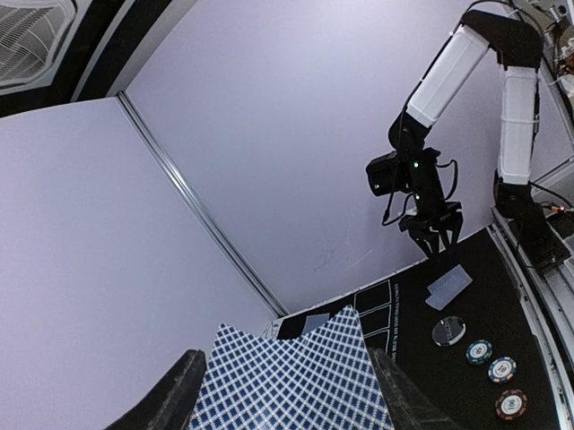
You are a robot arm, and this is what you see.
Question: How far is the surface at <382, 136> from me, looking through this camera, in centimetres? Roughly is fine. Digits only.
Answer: 70

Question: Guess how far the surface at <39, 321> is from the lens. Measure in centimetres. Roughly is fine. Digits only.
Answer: 46

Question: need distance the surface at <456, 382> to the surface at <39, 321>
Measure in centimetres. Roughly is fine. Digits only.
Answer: 76

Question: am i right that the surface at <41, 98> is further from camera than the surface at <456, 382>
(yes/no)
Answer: yes

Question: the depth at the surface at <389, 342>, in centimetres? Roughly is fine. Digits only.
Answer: 52

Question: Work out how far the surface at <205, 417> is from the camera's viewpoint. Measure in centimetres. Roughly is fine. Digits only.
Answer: 7

